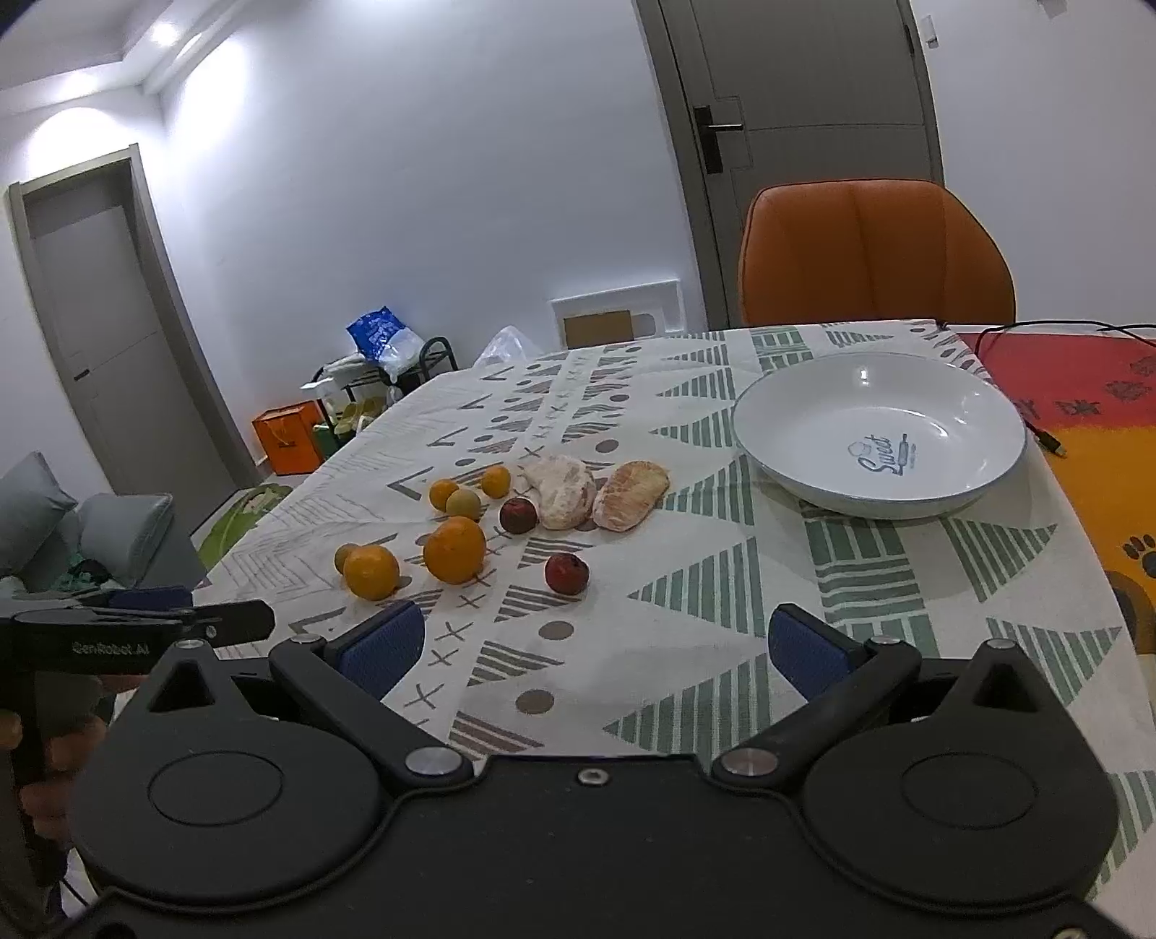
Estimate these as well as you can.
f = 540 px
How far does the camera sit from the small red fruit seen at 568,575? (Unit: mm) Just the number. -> 298
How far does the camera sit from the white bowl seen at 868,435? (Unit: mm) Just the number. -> 360
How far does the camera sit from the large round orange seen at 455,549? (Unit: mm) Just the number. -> 324
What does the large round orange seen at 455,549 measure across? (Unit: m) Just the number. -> 0.042
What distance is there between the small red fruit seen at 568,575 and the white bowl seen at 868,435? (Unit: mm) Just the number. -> 241
